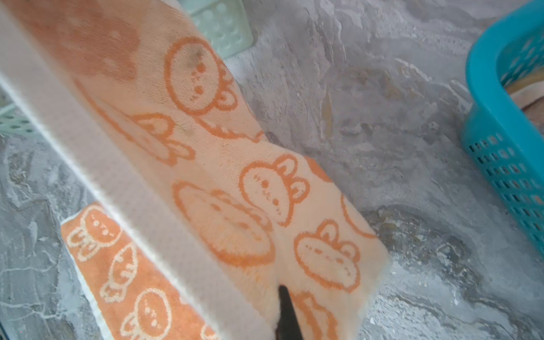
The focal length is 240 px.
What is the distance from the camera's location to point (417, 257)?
0.715 feet

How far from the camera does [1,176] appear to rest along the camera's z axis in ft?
1.15

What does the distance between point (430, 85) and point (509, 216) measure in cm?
12.6

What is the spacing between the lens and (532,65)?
167mm

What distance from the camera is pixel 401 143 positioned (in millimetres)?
235

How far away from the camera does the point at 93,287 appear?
0.26 meters

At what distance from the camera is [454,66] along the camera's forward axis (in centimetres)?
23.6

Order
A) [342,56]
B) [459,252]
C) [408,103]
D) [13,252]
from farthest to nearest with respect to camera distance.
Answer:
[13,252] → [342,56] → [408,103] → [459,252]

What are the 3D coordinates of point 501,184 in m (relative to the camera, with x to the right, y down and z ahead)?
(0.176, 0.010, 0.188)

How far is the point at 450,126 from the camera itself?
22.8 cm

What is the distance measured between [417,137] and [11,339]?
514mm

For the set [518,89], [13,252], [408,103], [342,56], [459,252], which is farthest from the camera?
[13,252]

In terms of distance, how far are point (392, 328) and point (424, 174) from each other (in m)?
0.13

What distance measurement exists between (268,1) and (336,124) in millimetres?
173

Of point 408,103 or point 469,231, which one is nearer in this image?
point 469,231

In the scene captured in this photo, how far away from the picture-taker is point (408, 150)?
0.764 ft

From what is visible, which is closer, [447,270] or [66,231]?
[447,270]

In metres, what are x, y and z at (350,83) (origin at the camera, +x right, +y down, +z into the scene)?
(0.082, -0.087, 0.256)

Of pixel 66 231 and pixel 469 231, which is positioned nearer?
pixel 469 231

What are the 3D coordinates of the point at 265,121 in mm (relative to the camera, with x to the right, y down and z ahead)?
(-8, -51, 270)

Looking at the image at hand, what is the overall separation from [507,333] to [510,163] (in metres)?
0.13

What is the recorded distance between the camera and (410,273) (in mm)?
217

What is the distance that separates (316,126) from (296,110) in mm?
28
